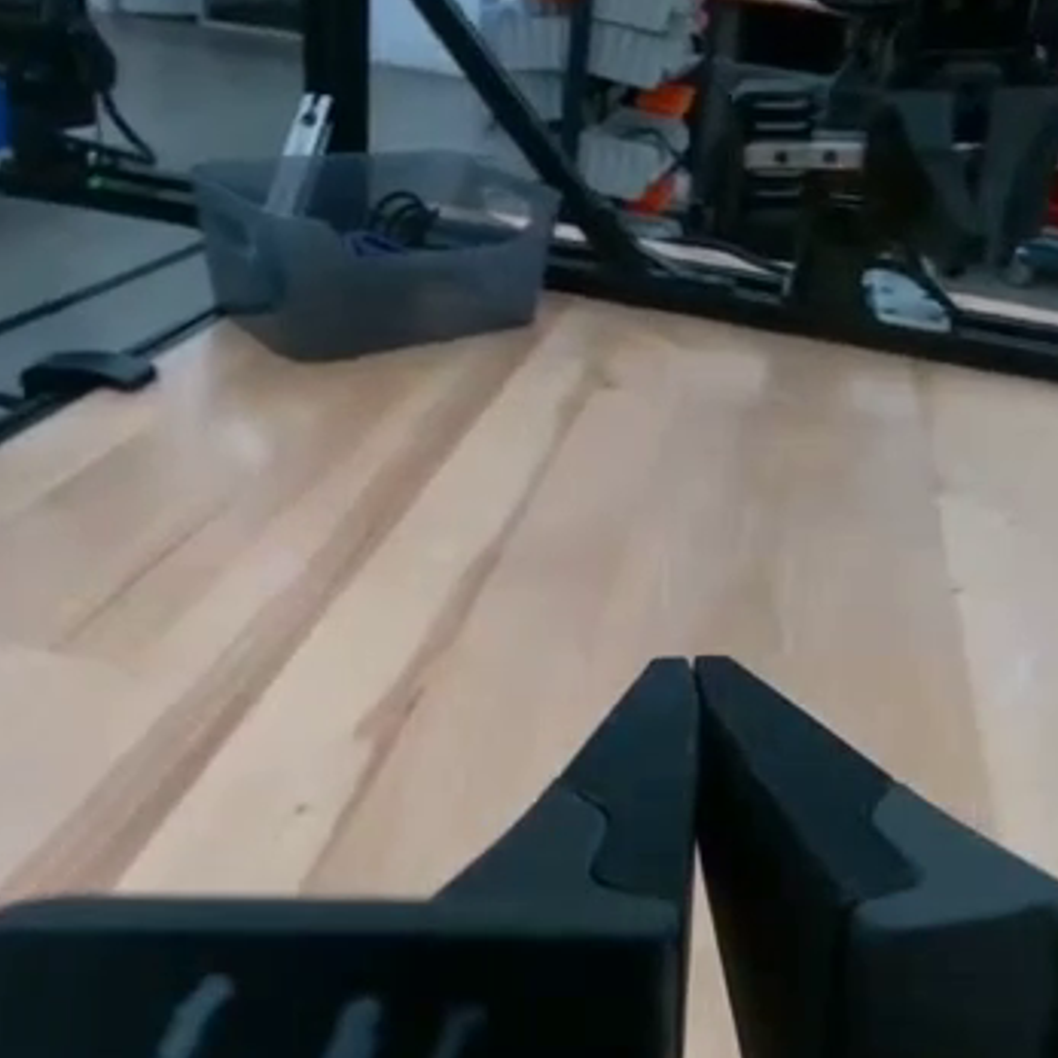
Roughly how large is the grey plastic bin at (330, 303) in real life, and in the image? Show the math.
Actual size ≈ 19.9 cm
Edge pixels: (207, 264), (545, 245)
Size in pixels = √((545 − 207)² + (264 − 245)²) = 339 px
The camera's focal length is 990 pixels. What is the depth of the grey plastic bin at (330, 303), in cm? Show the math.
Depth = focal length × actual size / size in pixels = 990 × 19.9 / 339 = 58.1 cm
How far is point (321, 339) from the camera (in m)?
0.541
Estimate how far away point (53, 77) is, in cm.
71.1
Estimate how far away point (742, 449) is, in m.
0.509
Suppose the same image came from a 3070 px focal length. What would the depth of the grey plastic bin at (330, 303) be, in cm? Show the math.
Depth = focal length × actual size / size in pixels = 3070 × 19.9 / 339 = 180.2 cm
